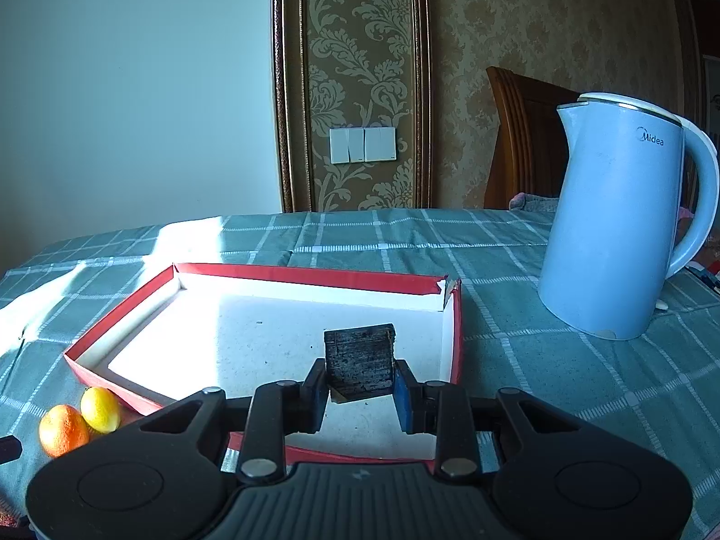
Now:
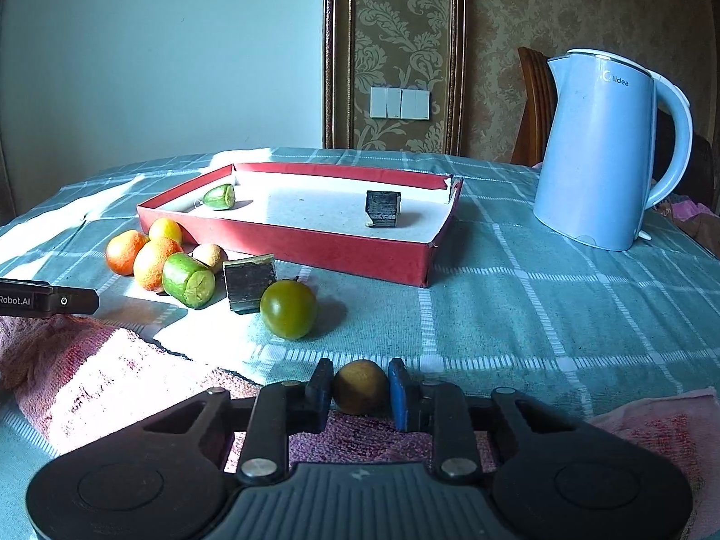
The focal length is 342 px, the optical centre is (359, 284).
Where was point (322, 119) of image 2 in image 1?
[278, 171]
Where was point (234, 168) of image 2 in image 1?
[176, 270]
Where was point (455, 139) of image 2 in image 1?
[425, 177]
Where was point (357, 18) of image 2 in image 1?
[309, 50]
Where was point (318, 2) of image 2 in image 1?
[265, 34]
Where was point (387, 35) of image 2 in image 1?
[344, 67]
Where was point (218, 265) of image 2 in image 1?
hidden
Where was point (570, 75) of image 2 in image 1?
[587, 130]
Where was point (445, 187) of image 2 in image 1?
[439, 291]
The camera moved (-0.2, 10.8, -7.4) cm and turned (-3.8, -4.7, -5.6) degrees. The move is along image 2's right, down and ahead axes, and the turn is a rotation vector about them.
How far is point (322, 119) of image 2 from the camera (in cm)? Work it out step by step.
Match in image 1: (278, 171)
Lens distortion: too large to triangulate
Estimated depth ≈ 84.1 cm
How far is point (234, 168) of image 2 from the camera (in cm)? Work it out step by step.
Match in image 1: (176, 270)
Lens distortion: too large to triangulate
Estimated depth ≈ 45.7 cm
